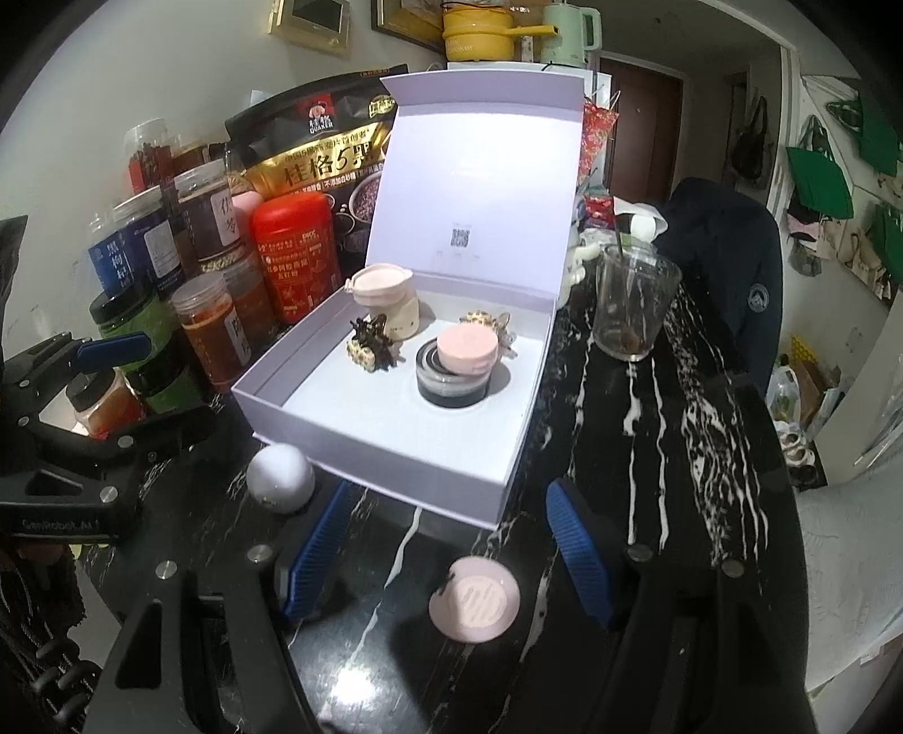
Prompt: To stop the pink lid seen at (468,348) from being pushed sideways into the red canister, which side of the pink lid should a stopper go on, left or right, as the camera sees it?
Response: left

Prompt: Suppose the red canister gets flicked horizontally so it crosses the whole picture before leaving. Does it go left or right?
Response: right

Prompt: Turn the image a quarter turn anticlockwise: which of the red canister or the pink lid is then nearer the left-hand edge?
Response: the red canister

